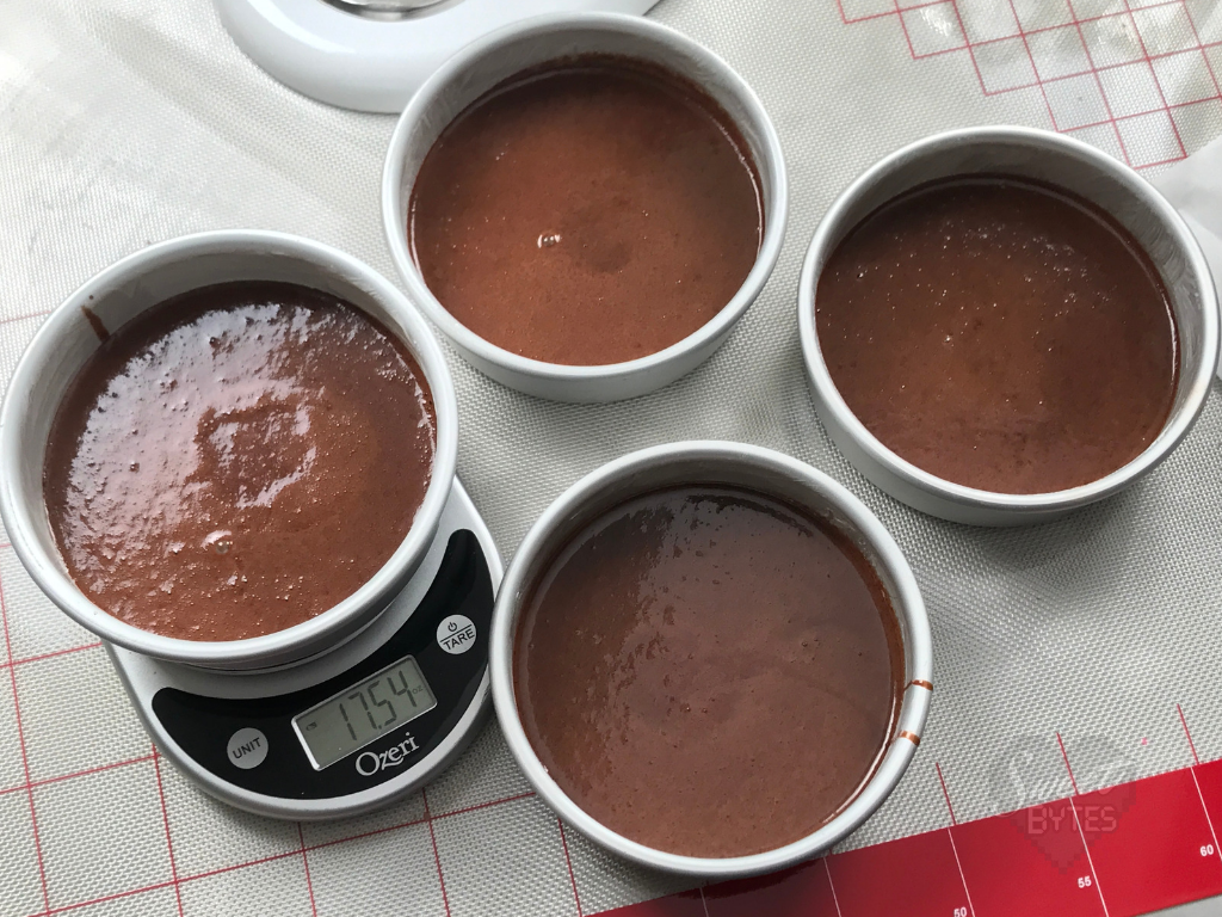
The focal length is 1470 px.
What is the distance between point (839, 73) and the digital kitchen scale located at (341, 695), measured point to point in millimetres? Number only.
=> 341
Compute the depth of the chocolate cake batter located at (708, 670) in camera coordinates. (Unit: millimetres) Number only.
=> 561
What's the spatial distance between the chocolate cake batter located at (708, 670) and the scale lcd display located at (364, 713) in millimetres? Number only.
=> 133
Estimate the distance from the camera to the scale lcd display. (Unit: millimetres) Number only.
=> 566
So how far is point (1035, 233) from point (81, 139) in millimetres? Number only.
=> 409
